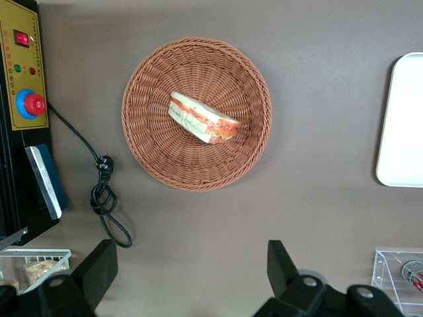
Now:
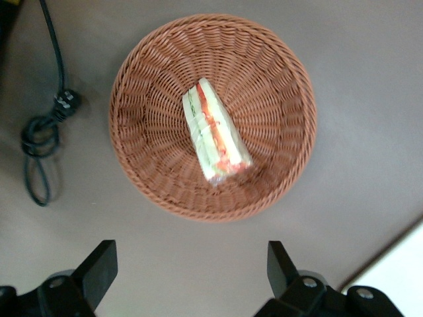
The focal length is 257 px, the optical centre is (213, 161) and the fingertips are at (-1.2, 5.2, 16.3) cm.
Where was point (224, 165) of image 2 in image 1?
[212, 127]
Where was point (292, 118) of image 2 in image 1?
[242, 77]
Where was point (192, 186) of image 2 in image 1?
[213, 166]
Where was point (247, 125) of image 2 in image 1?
[219, 101]
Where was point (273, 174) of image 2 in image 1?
[257, 120]
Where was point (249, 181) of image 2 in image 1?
[247, 136]
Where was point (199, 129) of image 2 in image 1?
[186, 120]
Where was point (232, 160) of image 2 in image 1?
[214, 121]
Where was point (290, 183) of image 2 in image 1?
[269, 117]
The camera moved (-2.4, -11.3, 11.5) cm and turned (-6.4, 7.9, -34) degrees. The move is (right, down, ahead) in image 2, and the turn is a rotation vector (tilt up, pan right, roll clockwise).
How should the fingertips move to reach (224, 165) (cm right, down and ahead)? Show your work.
In image 1: (212, 127)
Lens distortion: small
With the camera's turn undone = (212, 127) rotated by (6.4, -7.9, 34) degrees = (206, 94)
Shift in y = 94 - 165 = -71 px
Pixels from centre = 94 - 161 = -67 px
Depth = (focal length * move down - pixels from centre * move ahead) / shift = (257 * (-11.3) - (-67) * 11.5) / (-71) = (-2904.1 - (-770.5)) / (-71) = -2133.6 / (-71) = 30.1 cm
Right of the camera = (x - centre x) * depth / focal length = (224 - 213) * 30.1 / 257 = 1.3 cm
Down from the camera = (y - centre y) * depth / focal length = (165 - 161) * 30.1 / 257 = 0.5 cm
Offset = (right, down, depth) - fingertips = (1.3, 0.5, 30.1) - (-1.2, 5.2, 16.3) = (2.5, -4.7, 13.8) cm
Between the fingers? no
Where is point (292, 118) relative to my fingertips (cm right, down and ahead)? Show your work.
In image 1: (242, 77)
Lens distortion: small
With the camera's turn undone = (242, 77) rotated by (6.4, -7.9, 34) degrees = (260, 69)
Shift in y = 69 - 118 = -49 px
Pixels from centre = 69 - 161 = -92 px
Depth = (focal length * move down - pixels from centre * move ahead) / shift = (257 * (-11.3) - (-92) * 11.5) / (-49) = (-2904.1 - (-1058)) / (-49) = -1846.1 / (-49) = 37.7 cm
Right of the camera = (x - centre x) * depth / focal length = (292 - 213) * 37.7 / 257 = 11.6 cm
Down from the camera = (y - centre y) * depth / focal length = (118 - 161) * 37.7 / 257 = -6.3 cm
Offset = (right, down, depth) - fingertips = (11.6, -6.3, 37.7) - (-1.2, 5.2, 16.3) = (12.8, -11.5, 21.4) cm
Between the fingers? no
